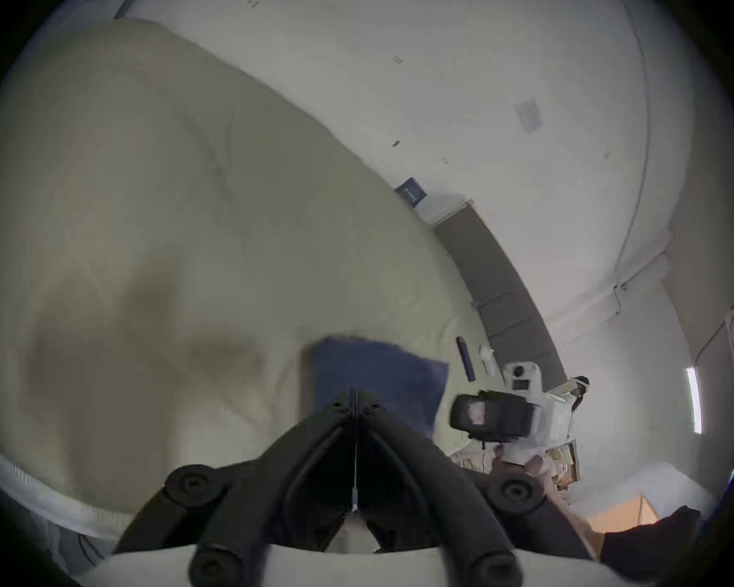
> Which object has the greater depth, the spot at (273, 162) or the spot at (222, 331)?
The spot at (273, 162).
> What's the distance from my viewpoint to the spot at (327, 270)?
Approx. 13.1 inches.
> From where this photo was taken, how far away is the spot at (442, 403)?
Approx. 17.2 inches.
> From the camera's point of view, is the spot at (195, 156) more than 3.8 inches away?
Yep.
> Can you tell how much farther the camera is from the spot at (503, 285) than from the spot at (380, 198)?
Approx. 8.1 inches.
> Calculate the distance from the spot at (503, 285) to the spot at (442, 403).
Approx. 32.5 inches.
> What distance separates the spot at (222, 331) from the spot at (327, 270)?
Approx. 7.3 inches.
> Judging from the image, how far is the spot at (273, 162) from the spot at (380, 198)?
Approx. 20.8 inches.
